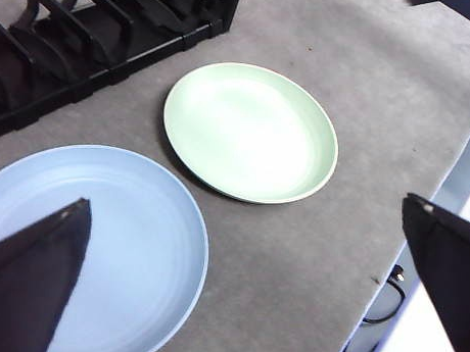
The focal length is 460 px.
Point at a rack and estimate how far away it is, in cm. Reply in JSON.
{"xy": [75, 58], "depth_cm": 51.0}
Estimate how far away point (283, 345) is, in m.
0.39
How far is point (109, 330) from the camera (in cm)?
35.6
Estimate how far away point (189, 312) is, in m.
0.36
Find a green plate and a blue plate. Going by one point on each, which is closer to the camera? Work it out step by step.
Green plate: pixel (245, 128), depth ≈ 53.8 cm
Blue plate: pixel (139, 286), depth ≈ 38.2 cm
Depths: 38.2 < 53.8
Closer to the camera: blue plate
